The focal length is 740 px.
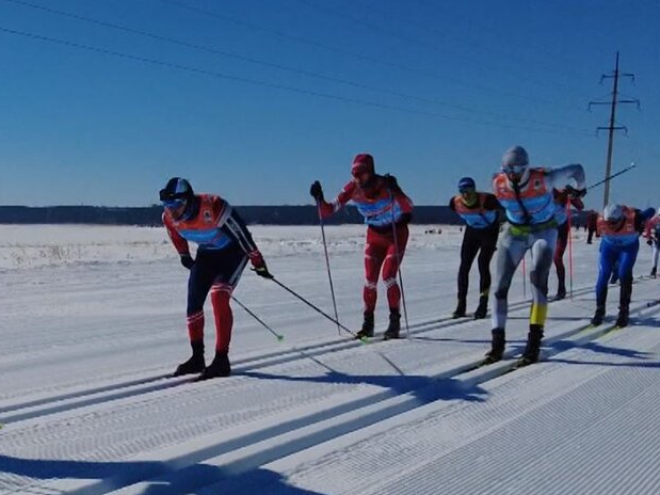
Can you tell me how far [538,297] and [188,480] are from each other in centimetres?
461

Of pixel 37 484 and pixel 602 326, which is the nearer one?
pixel 37 484

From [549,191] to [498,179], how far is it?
45cm

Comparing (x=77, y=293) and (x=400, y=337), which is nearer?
(x=400, y=337)

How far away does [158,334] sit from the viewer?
755 cm

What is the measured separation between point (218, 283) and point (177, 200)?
2.45ft

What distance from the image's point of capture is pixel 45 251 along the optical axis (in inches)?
973

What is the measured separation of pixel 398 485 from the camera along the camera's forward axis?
10.2ft

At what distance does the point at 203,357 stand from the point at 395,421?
6.65 feet

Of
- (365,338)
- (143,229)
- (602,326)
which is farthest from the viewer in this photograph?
(143,229)

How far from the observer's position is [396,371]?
5.59m

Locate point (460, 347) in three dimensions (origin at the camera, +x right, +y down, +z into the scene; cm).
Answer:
(117, 93, 698)

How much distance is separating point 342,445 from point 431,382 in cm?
170

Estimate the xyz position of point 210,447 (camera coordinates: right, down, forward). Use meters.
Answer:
(-0.56, 0.93, 3.34)

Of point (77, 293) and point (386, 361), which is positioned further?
point (77, 293)

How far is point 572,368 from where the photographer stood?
6067 millimetres

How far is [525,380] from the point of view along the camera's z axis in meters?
5.51

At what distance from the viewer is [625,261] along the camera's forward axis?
31.7 feet

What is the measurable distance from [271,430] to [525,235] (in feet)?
12.9

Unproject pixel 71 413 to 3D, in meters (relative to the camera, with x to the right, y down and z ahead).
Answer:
(-1.49, 0.96, 4.05)

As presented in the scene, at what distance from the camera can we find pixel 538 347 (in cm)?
652

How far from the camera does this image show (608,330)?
341 inches

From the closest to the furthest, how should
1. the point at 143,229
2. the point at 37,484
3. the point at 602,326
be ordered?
the point at 37,484, the point at 602,326, the point at 143,229
